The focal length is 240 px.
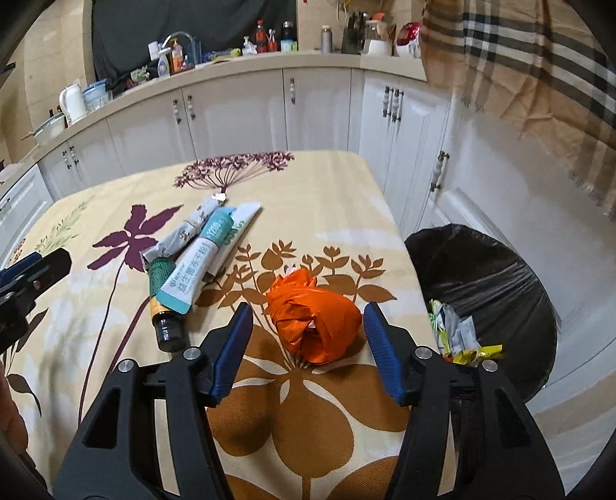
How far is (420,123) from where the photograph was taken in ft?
1.83

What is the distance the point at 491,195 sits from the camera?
0.37m

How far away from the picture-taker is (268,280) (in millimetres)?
166

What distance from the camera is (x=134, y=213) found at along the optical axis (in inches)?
9.44

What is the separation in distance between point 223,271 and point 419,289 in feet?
0.48

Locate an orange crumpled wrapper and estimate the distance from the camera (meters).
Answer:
(317, 321), 0.098 meters

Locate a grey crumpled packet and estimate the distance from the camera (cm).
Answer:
(189,227), 19.6 cm

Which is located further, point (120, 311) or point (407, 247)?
point (407, 247)

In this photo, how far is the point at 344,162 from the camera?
0.29m

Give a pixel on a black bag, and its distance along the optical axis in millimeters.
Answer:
(489, 277), 293 millimeters

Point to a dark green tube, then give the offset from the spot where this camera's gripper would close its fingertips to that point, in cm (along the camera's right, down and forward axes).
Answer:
(160, 271), offset (-10.7, -2.0, 1.6)

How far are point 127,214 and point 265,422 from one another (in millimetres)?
289

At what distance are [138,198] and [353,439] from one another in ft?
1.18

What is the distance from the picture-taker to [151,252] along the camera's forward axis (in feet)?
0.52

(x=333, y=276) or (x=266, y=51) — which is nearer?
(x=333, y=276)

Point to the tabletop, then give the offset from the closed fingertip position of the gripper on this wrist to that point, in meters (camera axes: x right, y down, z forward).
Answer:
(327, 184), offset (0.019, -0.106, 0.125)

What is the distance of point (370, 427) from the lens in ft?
0.31

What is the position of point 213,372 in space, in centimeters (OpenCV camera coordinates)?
(-3.3, 4.3, 6.8)

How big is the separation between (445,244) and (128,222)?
1.445 feet

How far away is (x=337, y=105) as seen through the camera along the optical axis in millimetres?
920

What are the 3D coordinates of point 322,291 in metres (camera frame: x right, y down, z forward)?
(0.007, 0.022, 0.116)

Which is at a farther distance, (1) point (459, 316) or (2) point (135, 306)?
(1) point (459, 316)
